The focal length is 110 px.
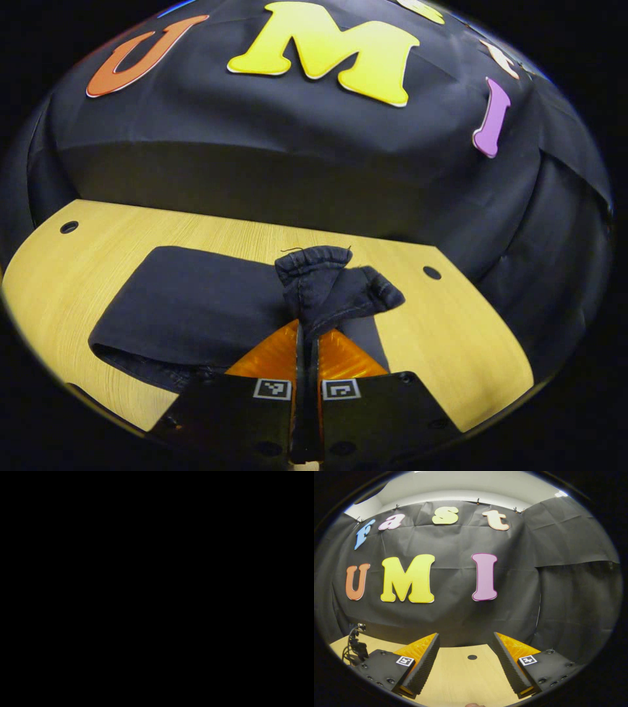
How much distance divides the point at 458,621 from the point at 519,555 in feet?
2.359

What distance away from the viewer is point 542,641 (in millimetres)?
560

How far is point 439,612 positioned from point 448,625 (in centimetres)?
11.6

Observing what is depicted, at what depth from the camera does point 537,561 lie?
0.735 metres

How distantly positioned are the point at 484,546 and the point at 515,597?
1.564ft

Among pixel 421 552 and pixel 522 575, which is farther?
pixel 522 575

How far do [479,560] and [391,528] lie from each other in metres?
0.840

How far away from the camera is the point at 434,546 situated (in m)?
0.638

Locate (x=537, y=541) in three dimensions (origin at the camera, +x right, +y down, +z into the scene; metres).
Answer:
(0.596, -0.478, 0.702)

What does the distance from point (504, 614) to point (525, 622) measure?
21.1cm

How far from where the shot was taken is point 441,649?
0.567 m

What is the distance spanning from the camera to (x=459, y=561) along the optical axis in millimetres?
654

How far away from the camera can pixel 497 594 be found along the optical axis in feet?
2.250

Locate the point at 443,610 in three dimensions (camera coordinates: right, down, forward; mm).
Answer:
(-163, 144, 605)

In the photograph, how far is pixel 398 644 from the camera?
1.660 feet

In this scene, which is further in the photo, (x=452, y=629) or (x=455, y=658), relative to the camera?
(x=452, y=629)

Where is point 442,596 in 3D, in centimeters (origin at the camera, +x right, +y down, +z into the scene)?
(-16.9, 5.0, 61.1)

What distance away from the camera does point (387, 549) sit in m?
0.542

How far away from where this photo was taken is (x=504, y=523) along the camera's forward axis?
2.533 feet

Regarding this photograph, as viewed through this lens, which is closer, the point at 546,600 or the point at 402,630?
the point at 402,630

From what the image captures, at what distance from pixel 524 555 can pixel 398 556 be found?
0.960m
